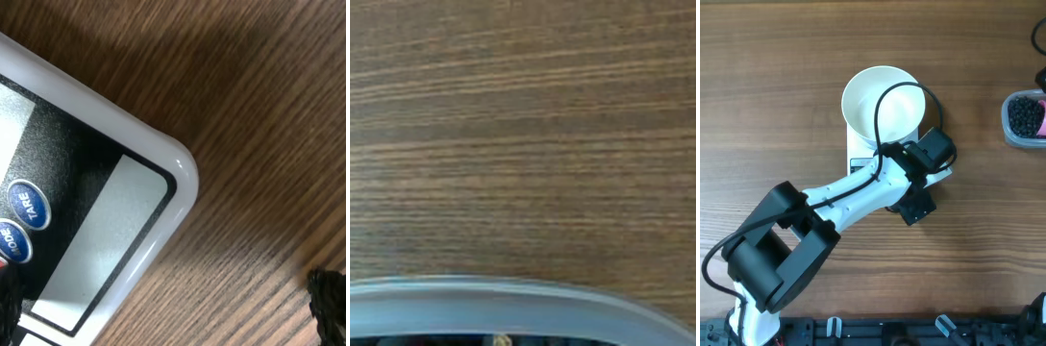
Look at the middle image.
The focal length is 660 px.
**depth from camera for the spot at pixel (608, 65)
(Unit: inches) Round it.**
9 inches

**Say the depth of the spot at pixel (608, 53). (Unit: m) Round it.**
0.23 metres

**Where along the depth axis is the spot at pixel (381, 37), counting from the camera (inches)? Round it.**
9 inches

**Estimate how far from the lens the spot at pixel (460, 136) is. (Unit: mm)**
230 millimetres

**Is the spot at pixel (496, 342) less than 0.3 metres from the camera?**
yes

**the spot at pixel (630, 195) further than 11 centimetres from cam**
yes

